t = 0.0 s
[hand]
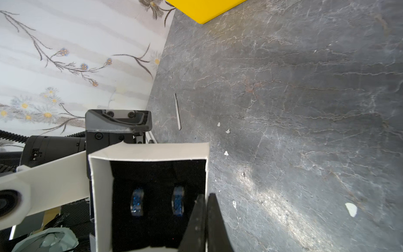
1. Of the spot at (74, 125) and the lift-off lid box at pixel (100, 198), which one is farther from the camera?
spot at (74, 125)
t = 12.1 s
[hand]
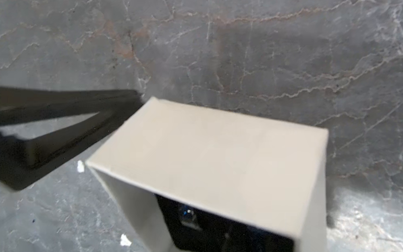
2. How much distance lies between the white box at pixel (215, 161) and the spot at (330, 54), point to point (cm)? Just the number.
7.2
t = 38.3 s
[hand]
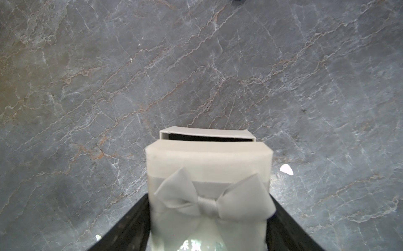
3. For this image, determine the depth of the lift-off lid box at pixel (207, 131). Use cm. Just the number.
13.8
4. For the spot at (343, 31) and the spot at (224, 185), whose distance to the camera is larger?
spot at (343, 31)
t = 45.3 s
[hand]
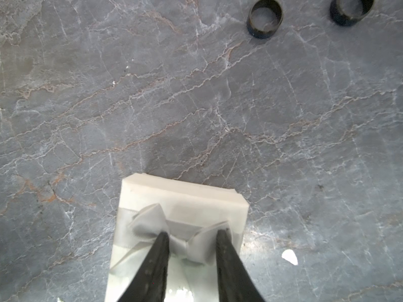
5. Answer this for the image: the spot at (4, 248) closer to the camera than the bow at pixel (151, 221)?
no
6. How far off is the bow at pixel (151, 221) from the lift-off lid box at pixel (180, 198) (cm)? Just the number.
2.0
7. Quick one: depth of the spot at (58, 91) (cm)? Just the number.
12.9
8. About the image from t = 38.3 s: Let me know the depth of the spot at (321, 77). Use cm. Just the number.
12.2
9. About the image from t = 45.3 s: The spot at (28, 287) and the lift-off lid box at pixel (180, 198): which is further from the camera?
spot at (28, 287)
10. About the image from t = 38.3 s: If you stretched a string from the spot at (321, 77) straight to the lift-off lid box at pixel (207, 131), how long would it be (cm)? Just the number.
10.8
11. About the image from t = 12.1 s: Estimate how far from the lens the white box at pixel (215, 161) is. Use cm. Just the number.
8.2
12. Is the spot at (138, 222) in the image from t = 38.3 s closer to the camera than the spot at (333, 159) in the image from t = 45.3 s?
yes
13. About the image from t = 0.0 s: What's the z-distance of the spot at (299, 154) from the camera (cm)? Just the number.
19.6
